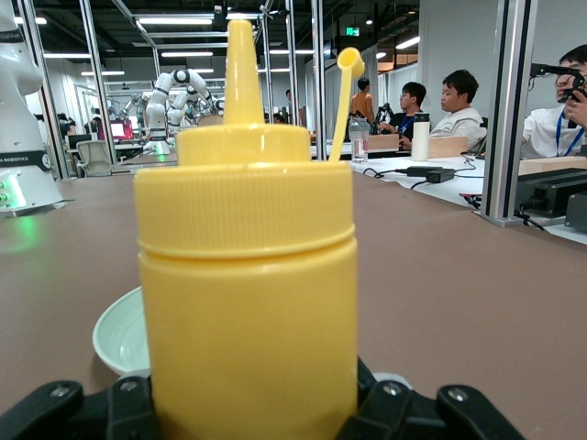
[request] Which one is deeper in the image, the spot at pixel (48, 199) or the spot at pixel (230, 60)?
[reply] spot at pixel (48, 199)
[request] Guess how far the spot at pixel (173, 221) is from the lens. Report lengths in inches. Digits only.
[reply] 2.9
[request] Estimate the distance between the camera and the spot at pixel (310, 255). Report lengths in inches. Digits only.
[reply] 3.1
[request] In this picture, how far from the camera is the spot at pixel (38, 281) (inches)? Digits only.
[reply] 17.9
